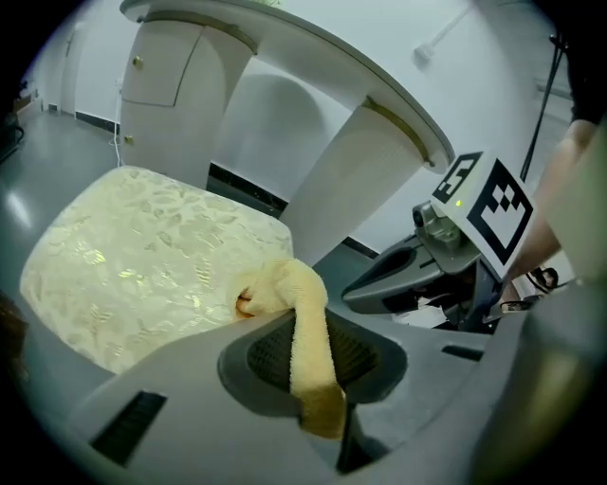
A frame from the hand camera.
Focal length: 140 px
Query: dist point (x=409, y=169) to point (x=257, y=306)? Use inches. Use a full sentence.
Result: Measured in 3D, the distance from point (x=409, y=169) to point (x=257, y=306) is 18.8 in.
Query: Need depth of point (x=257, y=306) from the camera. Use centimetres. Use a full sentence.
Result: The range from the camera to point (x=257, y=306) is 11.8 cm.
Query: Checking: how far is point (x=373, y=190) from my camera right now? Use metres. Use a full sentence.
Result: From where the picture was taken, point (x=373, y=190) is about 0.383 m away.
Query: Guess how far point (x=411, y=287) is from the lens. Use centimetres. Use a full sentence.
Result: From the lens, point (x=411, y=287) is about 9.7 cm away.
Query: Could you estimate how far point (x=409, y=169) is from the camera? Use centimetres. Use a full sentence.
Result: Point (x=409, y=169) is at a depth of 32.9 cm.
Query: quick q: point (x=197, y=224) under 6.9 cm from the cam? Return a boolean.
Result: False
